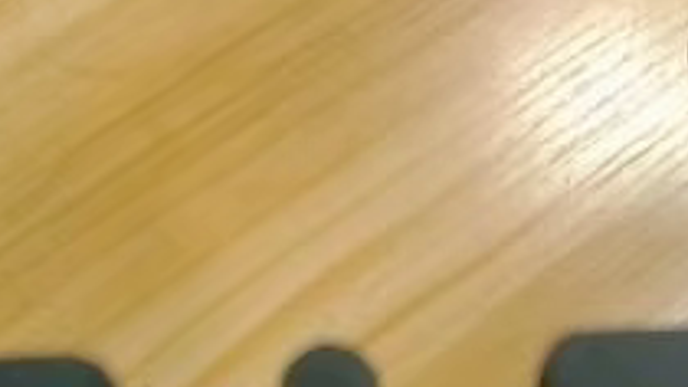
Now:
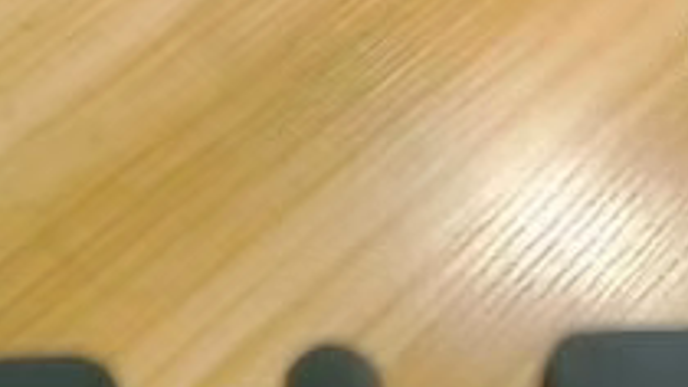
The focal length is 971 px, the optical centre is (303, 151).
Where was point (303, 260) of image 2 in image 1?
[427, 169]
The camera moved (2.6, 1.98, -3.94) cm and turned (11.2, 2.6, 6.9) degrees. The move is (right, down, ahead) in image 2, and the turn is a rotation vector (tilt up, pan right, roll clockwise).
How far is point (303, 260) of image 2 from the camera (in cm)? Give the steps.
Same point in image 1: (427, 169)
Lens distortion: small
Corrected for the turn = (427, 169) rotated by (-11.2, -2.6, -6.9) degrees = (397, 348)
Shift in x = 397 - 303 = 94 px
Pixels from centre = 397 - 303 = 94 px
Depth = (focal length · move right - pixels from centre · move ahead) / shift = (971 · 2.6 - 94 · (-3.94)) / 94 = (2524.6 - (-370.36)) / 94 = 2894.96 / 94 = 30.8 cm
